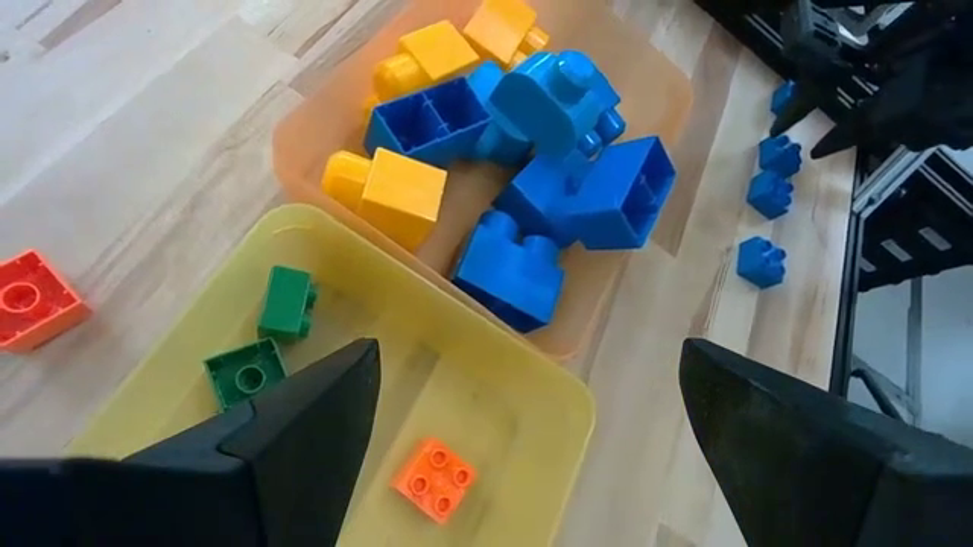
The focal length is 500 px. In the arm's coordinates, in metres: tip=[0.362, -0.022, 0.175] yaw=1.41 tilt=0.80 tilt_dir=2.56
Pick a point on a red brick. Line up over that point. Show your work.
Red brick: at (32, 297)
Going straight down, the gripper lands at: (378, 425)
Error right in the picture ≈ -0.157 m
Error up in the picture ≈ 0.046 m
Picture right, in the arm's axes = (cos(yaw), sin(yaw)) = (cos(1.41), sin(1.41)) = (0.160, 0.987)
Picture up, in the arm's axes = (-sin(yaw), cos(yaw)) = (-0.987, 0.160)
Move = error right × picture right + error up × picture up = -0.157 × (0.160, 0.987) + 0.046 × (-0.987, 0.160) = (-0.071, -0.148) m
Goal = tip + move = (0.362, -0.022) + (-0.071, -0.148) = (0.291, -0.170) m
Distance to move = √((-0.071)² + (-0.148)²) = 0.164 m
Already lined up (within 0.02 m)? 0.164 ≥ 0.02, so no
